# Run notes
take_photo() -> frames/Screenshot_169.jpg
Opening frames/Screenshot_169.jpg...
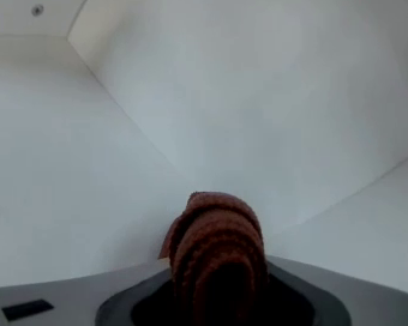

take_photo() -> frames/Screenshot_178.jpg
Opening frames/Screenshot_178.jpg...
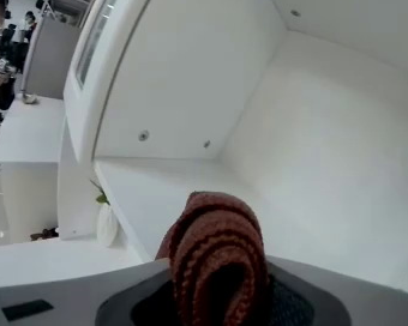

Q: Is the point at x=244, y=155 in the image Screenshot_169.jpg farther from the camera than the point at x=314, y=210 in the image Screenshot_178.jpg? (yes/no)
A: No
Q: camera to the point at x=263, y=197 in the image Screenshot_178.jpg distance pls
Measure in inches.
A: 12.3
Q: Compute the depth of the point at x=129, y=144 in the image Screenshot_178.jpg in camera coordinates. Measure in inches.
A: 8.9
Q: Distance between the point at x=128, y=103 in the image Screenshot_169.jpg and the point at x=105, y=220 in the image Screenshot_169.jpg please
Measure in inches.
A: 5.1
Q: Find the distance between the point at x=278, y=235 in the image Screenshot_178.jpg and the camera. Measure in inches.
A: 9.3
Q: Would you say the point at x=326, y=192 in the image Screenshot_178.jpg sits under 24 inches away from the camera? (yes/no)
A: Yes
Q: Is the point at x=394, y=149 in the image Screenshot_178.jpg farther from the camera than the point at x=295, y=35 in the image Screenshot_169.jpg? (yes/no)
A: Yes
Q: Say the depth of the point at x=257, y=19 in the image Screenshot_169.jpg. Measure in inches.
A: 5.0
